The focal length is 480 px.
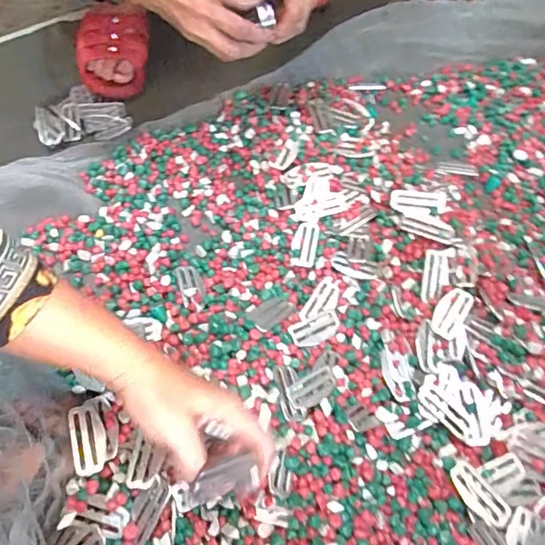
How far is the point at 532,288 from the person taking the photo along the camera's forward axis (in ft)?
1.814

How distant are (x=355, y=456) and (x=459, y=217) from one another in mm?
293

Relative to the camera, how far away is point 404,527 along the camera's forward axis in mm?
445

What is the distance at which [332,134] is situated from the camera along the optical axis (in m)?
0.615

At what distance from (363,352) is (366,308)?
52 mm

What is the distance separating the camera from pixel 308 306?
53.6 centimetres

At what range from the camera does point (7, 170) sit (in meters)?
0.567

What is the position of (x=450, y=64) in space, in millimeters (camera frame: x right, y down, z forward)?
(271, -316, 732)

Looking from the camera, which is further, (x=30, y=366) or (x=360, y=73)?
(x=360, y=73)

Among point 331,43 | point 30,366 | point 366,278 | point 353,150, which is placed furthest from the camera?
point 331,43

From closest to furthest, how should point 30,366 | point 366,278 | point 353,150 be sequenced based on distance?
point 30,366 → point 366,278 → point 353,150

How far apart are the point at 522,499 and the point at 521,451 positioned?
0.047m

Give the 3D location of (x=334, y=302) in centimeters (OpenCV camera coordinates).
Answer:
(6.9, 3.4, 53.8)

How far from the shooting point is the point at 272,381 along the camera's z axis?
46.5 centimetres

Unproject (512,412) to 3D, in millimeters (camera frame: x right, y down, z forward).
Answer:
(241, 141, 483)

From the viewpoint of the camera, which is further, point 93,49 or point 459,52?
point 459,52

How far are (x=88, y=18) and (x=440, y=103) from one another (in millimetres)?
532

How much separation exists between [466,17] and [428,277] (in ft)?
1.432

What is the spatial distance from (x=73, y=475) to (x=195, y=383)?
0.184 metres

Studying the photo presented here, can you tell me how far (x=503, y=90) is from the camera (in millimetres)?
707

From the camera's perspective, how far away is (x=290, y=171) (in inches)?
23.93

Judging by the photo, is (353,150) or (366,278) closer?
(366,278)

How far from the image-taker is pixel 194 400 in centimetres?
32.3
